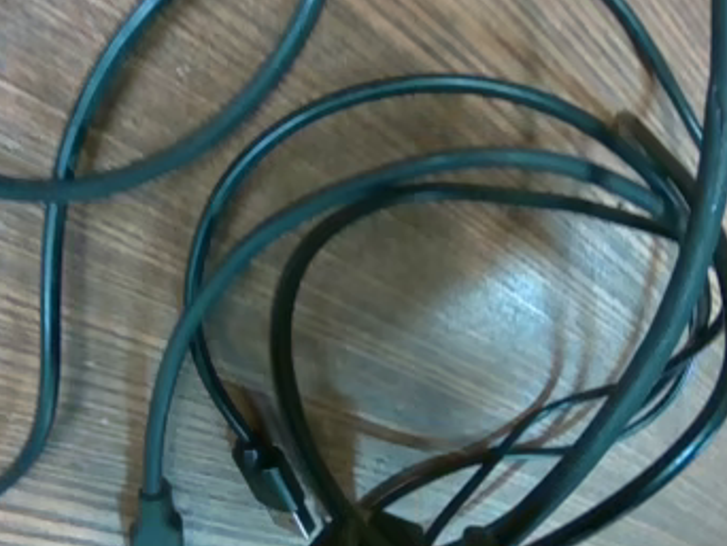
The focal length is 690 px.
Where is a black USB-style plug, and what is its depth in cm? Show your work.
Position in the image: (156, 527)
Edge pixels: (130, 539), (183, 539)
Span in pixels = 183 - 130 = 53 px
Real span ≈ 1.2 cm
Depth = focal length * real span / span in pixels = 690 * 1.2 / 53 = 15.6 cm
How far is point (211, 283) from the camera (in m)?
0.144
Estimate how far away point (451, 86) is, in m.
0.152
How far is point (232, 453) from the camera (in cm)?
17.0
